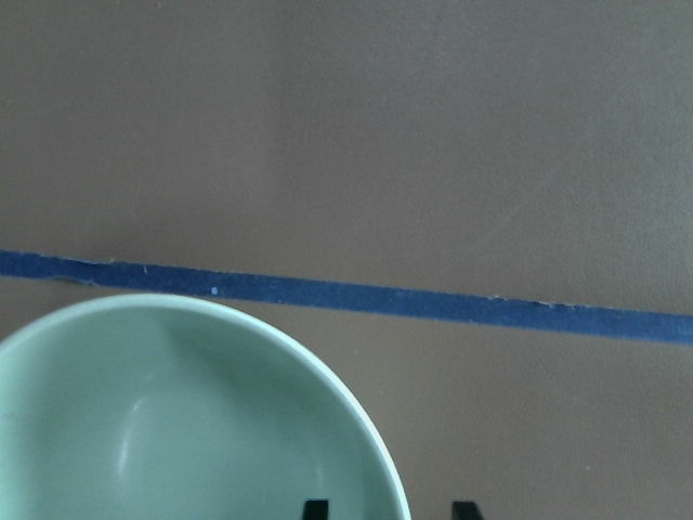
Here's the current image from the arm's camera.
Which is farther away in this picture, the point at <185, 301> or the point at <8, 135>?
point at <8, 135>

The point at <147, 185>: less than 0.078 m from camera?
No

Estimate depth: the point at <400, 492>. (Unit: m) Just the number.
0.127

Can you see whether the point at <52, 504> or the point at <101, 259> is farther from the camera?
point at <101, 259>

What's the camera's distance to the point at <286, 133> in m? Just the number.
0.180

